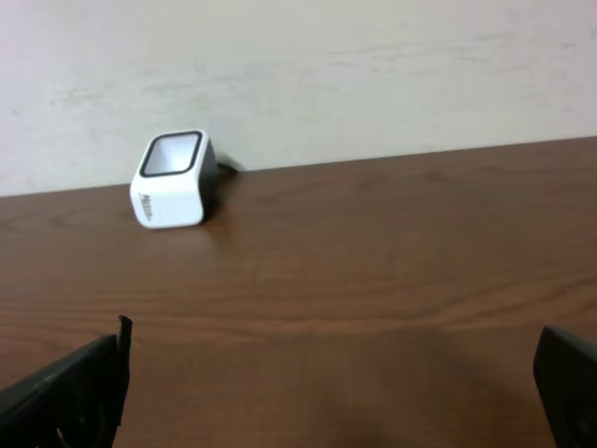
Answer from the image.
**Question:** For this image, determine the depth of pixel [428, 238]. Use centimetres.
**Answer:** 39.7 centimetres.

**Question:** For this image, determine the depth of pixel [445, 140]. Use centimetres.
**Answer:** 55.9 centimetres.

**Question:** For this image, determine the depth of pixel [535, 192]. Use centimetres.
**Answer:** 43.4 centimetres.

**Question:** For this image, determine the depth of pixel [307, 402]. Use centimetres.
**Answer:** 26.9 centimetres.

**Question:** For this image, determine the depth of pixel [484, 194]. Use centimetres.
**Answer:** 45.0 centimetres.

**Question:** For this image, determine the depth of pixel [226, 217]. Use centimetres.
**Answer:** 50.9 centimetres.

